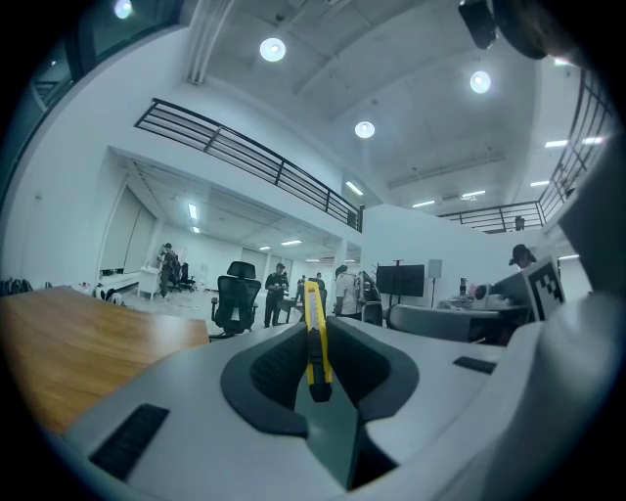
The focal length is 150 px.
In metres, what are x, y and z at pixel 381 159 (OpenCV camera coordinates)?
(2.466, -3.271, 4.794)

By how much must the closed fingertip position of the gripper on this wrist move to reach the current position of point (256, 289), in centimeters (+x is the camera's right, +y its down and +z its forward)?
(-72.0, 45.2, 156.0)

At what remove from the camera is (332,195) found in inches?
160.79

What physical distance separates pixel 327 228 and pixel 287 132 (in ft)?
8.818

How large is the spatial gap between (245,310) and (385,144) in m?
5.920

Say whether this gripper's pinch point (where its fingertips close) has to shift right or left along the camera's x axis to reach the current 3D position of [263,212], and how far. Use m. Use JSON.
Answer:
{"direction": "left", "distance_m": 1.231}

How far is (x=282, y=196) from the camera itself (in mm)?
2748

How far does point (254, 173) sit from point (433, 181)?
6.770 metres

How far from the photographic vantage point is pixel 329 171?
4115 millimetres

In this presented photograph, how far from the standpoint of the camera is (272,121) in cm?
288.6

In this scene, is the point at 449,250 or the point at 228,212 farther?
the point at 228,212

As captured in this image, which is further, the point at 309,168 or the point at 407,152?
the point at 407,152

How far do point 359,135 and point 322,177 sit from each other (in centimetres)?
151.4

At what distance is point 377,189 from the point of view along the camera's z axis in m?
5.551

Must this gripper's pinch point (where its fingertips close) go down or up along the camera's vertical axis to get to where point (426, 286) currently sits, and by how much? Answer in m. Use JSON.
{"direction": "down", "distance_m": 0.765}

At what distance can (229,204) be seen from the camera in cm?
304.0

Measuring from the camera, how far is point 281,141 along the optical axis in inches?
118.91

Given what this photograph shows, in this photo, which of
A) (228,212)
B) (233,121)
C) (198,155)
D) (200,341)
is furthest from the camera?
(228,212)

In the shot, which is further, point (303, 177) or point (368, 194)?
point (368, 194)

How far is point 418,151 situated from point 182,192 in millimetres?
7075

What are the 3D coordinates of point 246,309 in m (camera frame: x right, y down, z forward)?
(-0.851, 0.773, 1.646)

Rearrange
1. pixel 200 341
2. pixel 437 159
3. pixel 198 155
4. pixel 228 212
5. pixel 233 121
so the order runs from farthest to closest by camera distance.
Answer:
1. pixel 437 159
2. pixel 228 212
3. pixel 233 121
4. pixel 198 155
5. pixel 200 341

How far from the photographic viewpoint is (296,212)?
9.714ft

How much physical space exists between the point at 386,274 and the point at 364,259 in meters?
0.942

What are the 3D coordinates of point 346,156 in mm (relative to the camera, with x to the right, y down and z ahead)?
(999, -2971, 4313)

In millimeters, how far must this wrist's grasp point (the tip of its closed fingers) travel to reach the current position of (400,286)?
3493

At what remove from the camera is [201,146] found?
6.125ft
